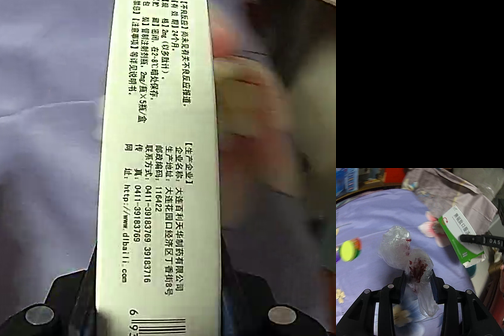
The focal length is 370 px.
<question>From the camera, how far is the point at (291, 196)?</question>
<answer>The point at (291, 196) sits about 217 millimeters away.</answer>
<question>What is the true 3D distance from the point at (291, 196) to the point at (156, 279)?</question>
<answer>I'd say 150 millimeters.</answer>
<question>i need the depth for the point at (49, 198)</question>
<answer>250 millimeters or so.</answer>
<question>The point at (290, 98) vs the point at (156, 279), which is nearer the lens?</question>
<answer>That would be the point at (156, 279).</answer>
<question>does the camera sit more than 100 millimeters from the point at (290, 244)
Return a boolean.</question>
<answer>true</answer>
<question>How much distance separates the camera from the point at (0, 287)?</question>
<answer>The camera is 234 millimeters from the point at (0, 287).</answer>
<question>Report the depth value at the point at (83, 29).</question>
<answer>The point at (83, 29) sits about 287 millimeters away.</answer>
